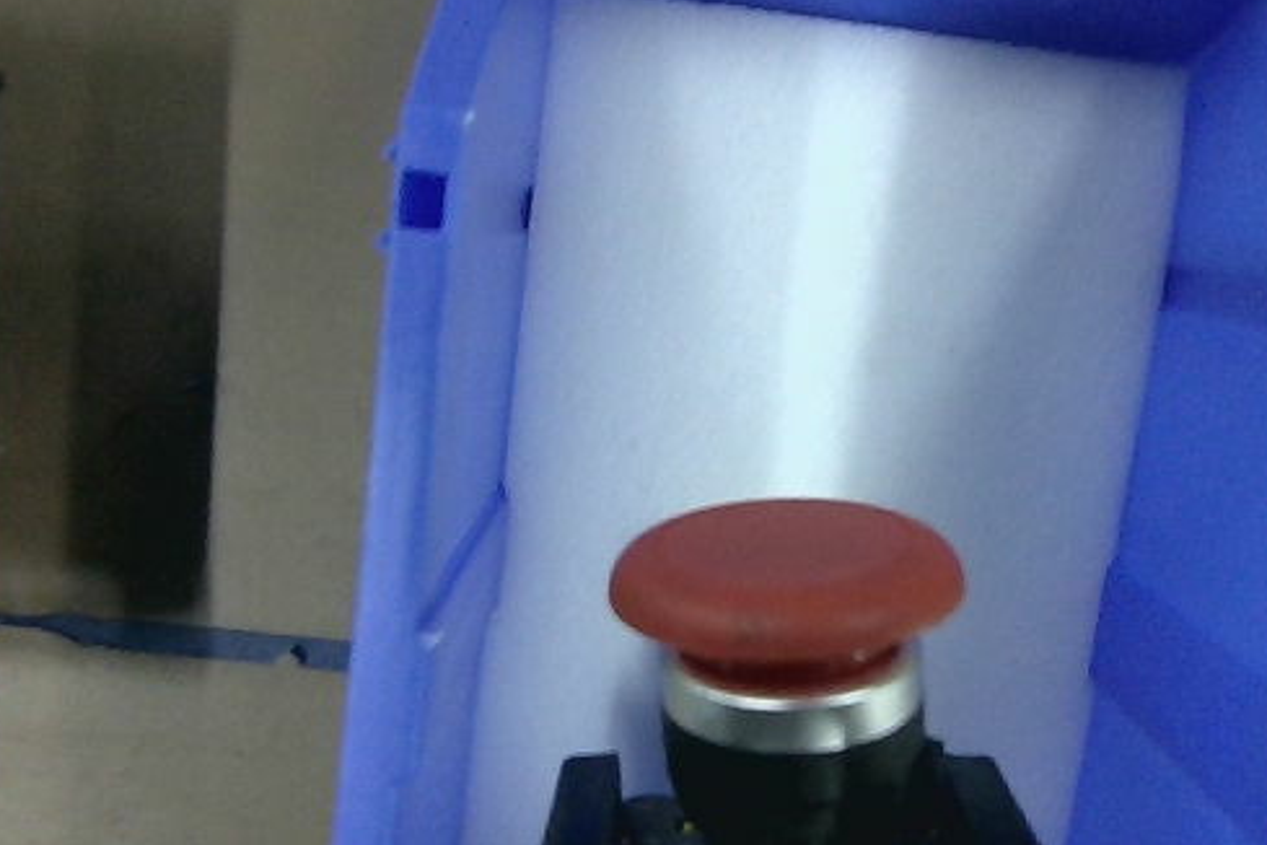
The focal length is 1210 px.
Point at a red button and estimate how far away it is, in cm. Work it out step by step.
Location: (778, 594)
Edge pixels: (612, 596), (959, 596)
Span in pixels = 959 - 612 = 347 px
True span ≈ 4.0 cm
Distance = focal length * true span / span in pixels = 1210 * 4.0 / 347 = 13.9 cm
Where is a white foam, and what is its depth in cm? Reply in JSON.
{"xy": [848, 263], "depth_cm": 33.0}
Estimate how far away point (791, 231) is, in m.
0.329
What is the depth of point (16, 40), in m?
0.345
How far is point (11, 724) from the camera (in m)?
0.373
